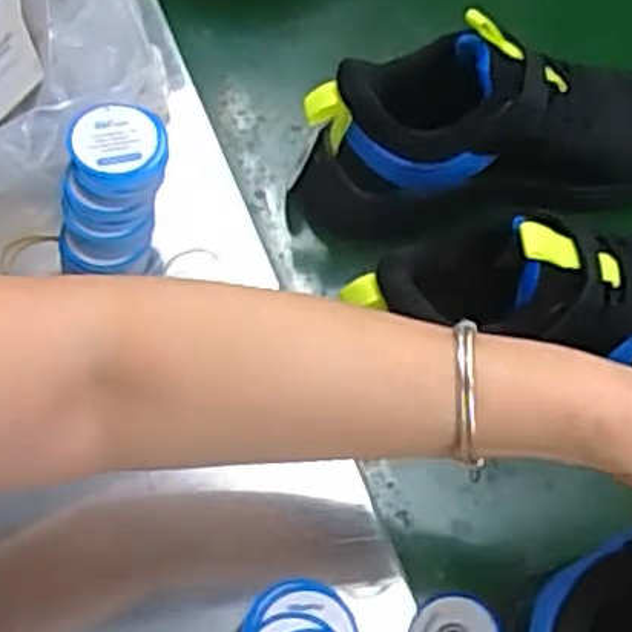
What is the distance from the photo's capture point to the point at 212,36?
0.665 meters

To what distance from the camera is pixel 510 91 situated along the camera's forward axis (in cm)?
53.7

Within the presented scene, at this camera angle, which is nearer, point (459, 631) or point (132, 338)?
point (132, 338)

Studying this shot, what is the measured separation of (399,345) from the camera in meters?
0.374

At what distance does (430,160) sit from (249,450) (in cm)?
23.5

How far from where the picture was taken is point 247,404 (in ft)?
1.210

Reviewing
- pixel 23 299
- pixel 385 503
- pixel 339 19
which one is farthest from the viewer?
pixel 339 19

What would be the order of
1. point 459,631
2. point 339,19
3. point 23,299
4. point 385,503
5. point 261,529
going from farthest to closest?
point 339,19, point 261,529, point 385,503, point 459,631, point 23,299

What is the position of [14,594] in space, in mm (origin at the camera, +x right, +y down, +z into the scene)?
(-190, 175, 588)

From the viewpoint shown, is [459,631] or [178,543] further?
[178,543]

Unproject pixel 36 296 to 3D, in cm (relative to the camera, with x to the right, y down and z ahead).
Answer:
(-10.2, -0.7, 34.6)

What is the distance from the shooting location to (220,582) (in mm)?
590

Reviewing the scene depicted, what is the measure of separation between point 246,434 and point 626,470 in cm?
15.2

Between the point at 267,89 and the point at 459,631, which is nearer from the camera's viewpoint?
the point at 459,631

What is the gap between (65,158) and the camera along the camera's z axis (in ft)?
1.696

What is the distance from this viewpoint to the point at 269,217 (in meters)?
0.608

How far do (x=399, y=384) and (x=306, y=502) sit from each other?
0.238 meters

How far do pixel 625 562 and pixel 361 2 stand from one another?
437mm

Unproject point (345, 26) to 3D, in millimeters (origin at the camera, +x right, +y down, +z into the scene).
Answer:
(21, -203, 679)

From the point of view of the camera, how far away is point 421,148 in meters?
0.544

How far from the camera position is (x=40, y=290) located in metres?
0.351

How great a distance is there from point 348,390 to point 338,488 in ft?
0.749

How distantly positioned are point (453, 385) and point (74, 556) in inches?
12.85
